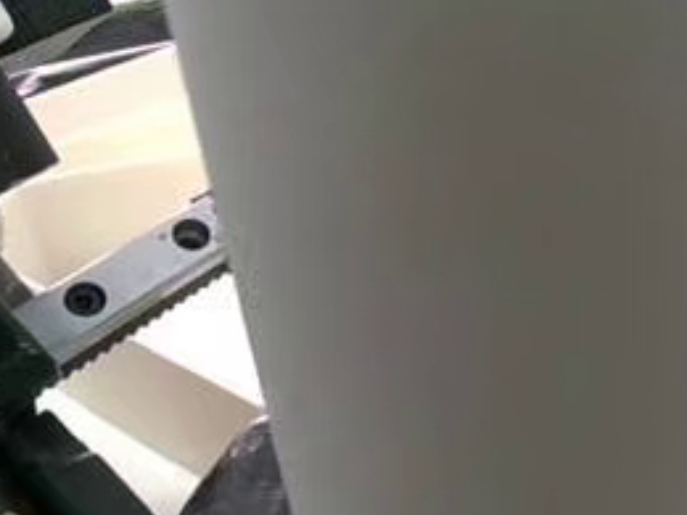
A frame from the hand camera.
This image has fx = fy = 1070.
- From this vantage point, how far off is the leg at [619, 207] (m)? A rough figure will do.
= 0.06
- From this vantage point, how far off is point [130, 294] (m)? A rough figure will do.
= 0.15
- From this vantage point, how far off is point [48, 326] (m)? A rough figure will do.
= 0.14
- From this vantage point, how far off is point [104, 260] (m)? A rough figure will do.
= 0.15
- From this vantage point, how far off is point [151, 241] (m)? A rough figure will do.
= 0.15
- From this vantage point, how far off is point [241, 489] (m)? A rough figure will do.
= 0.07
